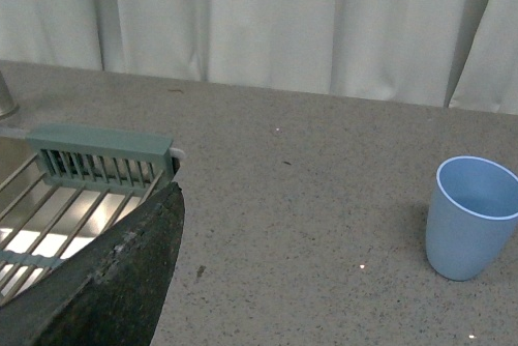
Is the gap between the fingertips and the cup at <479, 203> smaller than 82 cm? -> yes
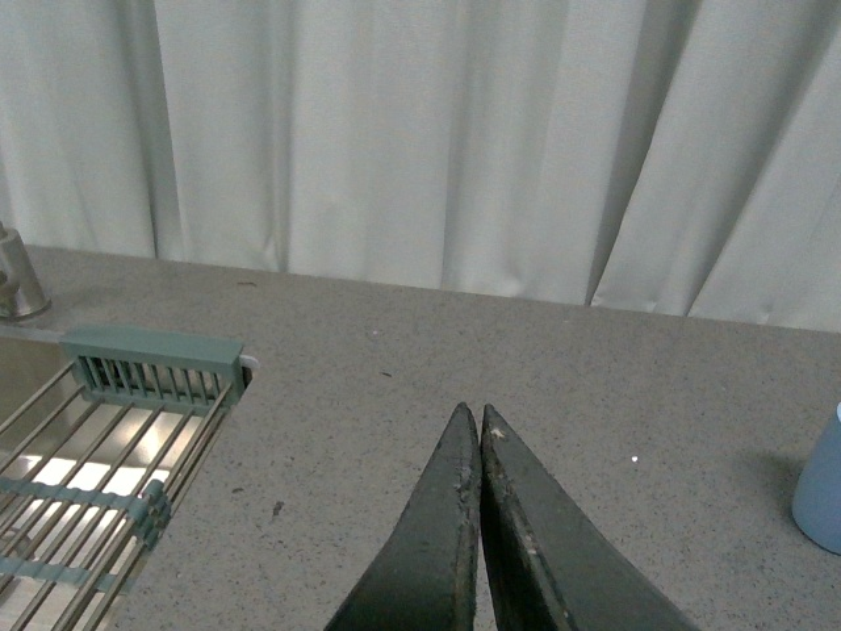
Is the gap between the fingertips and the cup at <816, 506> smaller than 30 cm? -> no
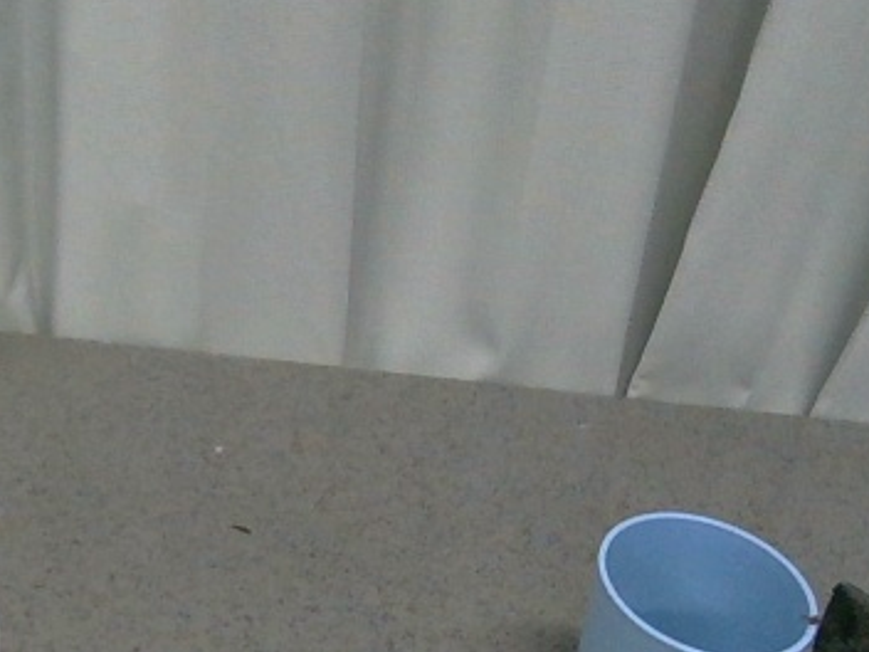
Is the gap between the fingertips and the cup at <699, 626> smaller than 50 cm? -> yes
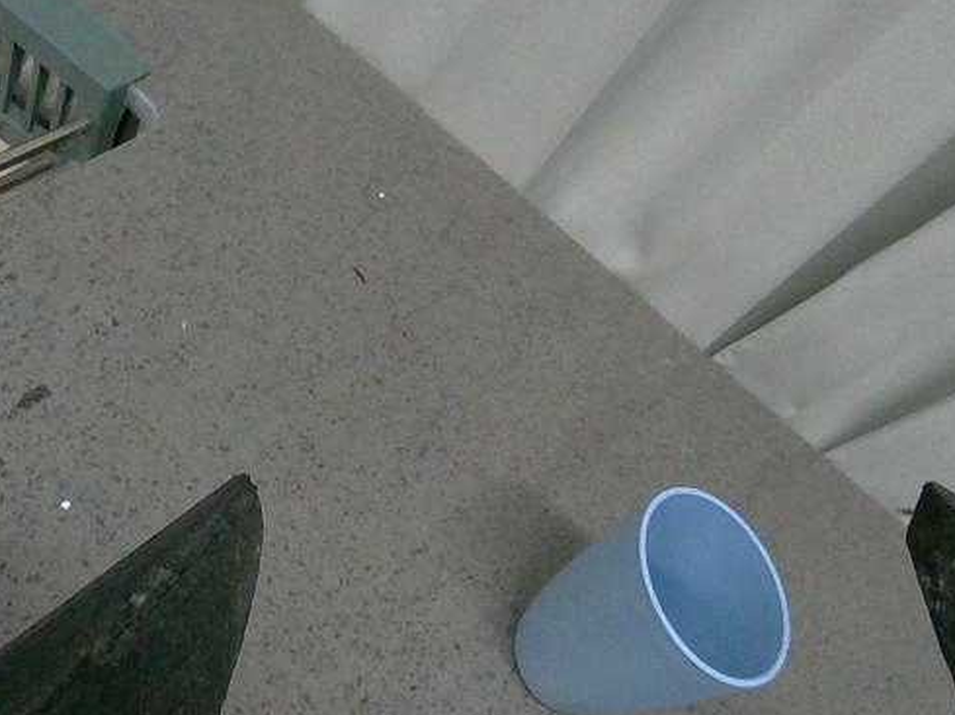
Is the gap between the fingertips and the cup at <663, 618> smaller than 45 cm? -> yes
